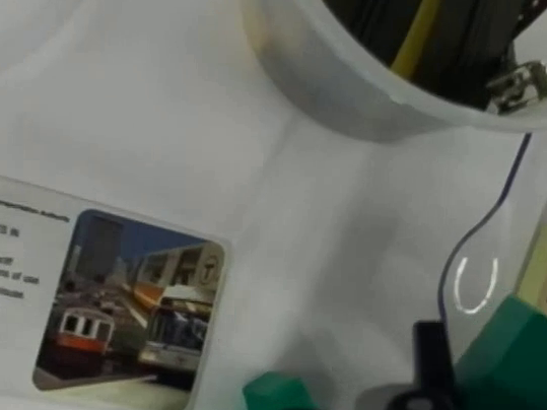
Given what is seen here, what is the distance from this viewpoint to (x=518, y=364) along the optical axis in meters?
0.14

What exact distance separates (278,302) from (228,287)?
1.6 centimetres

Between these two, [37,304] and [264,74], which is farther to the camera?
[264,74]

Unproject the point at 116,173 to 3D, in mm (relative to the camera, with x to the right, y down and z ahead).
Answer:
(-43, -8, 221)

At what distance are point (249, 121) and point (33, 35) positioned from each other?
0.201 feet

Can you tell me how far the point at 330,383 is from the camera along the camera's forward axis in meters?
0.23

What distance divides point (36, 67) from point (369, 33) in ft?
0.30

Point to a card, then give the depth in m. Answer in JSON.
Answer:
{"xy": [32, 286], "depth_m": 0.211}

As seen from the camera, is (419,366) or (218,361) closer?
(419,366)

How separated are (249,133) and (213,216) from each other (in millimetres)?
28

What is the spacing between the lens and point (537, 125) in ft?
0.57

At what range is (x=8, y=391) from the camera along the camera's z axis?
0.676 feet

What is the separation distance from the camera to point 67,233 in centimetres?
21.5

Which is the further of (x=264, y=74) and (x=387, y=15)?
(x=264, y=74)

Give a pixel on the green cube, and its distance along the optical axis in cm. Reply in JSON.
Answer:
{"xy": [544, 392], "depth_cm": 14.0}

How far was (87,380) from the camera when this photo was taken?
0.693 feet

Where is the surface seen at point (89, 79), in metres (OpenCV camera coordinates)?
(-0.050, -0.034, 0.222)

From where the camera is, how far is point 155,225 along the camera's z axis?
22.2cm

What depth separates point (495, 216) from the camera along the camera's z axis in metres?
0.19
